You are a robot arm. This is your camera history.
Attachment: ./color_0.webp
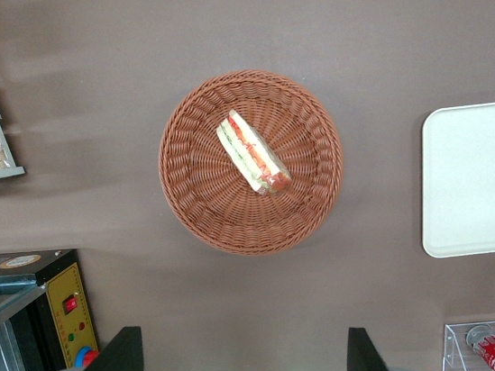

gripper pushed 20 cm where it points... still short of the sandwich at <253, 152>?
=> yes
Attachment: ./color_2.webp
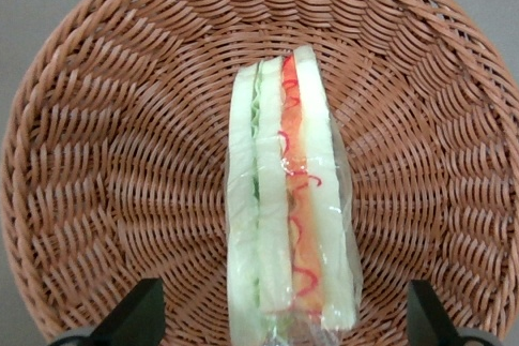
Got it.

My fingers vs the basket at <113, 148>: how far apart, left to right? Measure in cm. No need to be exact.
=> left by 12 cm
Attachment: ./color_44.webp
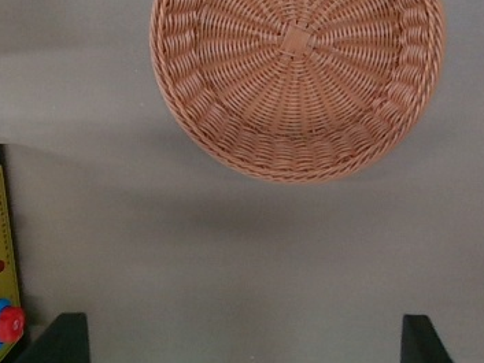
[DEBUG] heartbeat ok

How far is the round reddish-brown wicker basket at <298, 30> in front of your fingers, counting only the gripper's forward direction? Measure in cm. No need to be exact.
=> 43 cm
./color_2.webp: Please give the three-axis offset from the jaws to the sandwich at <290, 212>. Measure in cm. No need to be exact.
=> right by 0 cm, up by 3 cm, forward by 1 cm
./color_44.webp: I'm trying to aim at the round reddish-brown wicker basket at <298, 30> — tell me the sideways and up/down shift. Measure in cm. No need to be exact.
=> right by 2 cm, up by 11 cm
